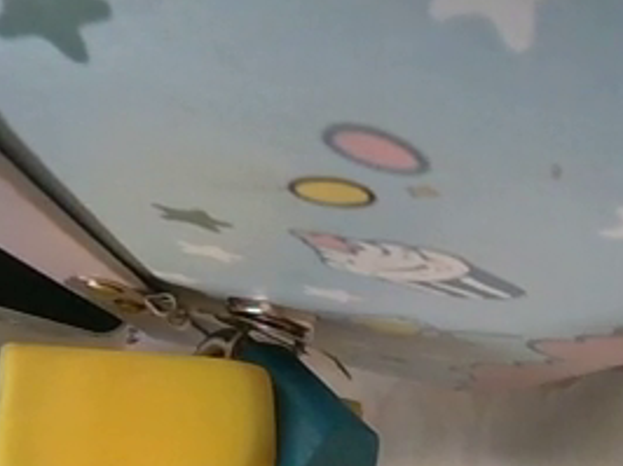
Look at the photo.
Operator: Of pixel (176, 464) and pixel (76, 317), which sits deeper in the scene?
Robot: pixel (76, 317)
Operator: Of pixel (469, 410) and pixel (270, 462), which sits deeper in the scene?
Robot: pixel (469, 410)
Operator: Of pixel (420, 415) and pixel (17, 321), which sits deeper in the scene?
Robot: pixel (420, 415)
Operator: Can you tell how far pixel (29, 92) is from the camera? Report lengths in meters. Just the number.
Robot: 0.069
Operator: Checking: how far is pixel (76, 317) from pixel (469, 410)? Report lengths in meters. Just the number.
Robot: 0.116
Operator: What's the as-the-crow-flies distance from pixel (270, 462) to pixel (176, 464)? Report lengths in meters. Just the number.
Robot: 0.011
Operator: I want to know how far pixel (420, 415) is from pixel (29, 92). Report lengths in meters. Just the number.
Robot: 0.232
